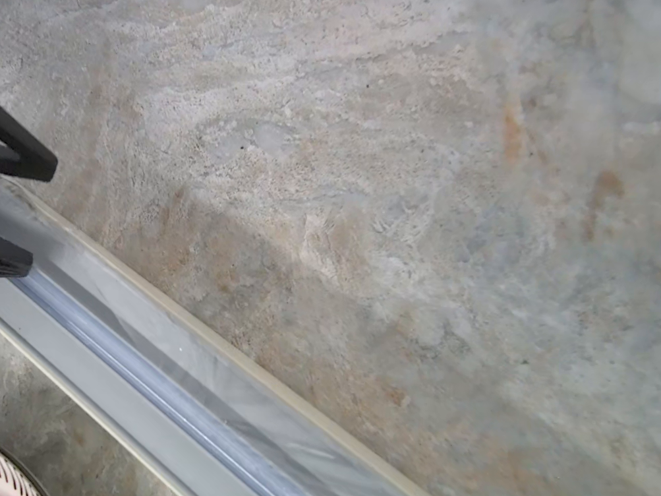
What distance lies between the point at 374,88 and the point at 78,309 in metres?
0.181

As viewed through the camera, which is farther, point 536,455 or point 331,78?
point 331,78

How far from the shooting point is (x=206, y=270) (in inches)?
8.97

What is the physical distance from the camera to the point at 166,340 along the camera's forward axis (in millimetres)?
160

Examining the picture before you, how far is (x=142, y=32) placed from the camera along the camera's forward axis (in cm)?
25.8

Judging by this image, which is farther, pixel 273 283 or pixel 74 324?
pixel 273 283

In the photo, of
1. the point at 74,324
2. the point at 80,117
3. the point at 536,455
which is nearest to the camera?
the point at 74,324

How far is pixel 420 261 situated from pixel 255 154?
0.321 ft

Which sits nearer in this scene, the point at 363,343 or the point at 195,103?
the point at 363,343

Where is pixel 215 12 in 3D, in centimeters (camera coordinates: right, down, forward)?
(-6.7, -12.5, 26.2)

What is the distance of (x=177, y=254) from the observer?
0.229m

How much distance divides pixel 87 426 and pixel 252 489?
114mm

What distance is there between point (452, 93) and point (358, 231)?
78 millimetres

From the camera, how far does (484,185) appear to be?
245mm

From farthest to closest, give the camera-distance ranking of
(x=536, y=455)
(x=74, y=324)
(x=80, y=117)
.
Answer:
(x=80, y=117) > (x=536, y=455) > (x=74, y=324)

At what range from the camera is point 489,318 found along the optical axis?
230 mm

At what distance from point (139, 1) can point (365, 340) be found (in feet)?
0.740

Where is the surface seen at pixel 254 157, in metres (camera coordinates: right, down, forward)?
(-0.042, -0.045, 0.243)

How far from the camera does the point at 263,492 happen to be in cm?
15.0

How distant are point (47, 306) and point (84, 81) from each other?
0.151 m

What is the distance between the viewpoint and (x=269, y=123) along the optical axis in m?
0.248

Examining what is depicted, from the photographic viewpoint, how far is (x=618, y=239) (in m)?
0.242

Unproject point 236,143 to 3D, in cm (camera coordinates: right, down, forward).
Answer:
(-5.2, -5.3, 24.5)
